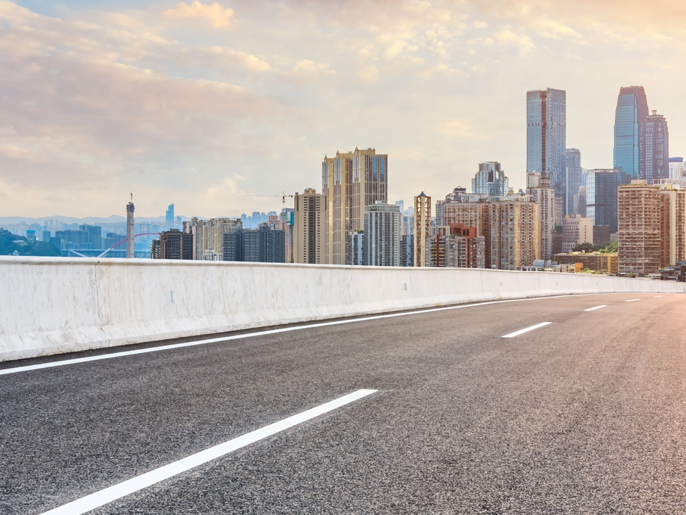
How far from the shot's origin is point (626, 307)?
2042cm

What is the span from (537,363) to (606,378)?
1.07m

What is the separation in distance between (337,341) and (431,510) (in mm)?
6682

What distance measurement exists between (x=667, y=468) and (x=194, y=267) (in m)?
8.18

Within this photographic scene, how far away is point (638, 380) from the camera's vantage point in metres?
6.78

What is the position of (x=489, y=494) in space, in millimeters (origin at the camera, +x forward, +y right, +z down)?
(3382, 571, 921)

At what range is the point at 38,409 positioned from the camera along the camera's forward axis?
537 centimetres

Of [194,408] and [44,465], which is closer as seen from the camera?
[44,465]

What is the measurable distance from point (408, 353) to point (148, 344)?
288 centimetres

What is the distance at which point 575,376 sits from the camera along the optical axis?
7.01m

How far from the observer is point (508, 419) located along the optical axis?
200 inches

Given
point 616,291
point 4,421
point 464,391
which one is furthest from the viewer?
point 616,291

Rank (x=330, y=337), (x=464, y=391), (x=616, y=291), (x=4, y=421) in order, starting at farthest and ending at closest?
(x=616, y=291), (x=330, y=337), (x=464, y=391), (x=4, y=421)

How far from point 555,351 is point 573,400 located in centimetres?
328

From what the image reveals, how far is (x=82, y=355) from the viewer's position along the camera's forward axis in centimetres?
835

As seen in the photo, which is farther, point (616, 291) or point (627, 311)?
point (616, 291)

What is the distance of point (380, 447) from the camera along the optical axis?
14.0 feet

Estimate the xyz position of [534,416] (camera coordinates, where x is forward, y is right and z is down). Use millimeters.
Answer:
(5165, 1138, 944)

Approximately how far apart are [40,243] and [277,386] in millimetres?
75440

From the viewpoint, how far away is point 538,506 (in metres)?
3.20

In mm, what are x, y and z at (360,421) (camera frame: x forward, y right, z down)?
(4966, 103, 934)

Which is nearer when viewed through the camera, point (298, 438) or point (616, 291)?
point (298, 438)

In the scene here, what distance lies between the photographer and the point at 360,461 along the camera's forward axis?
3.96 meters
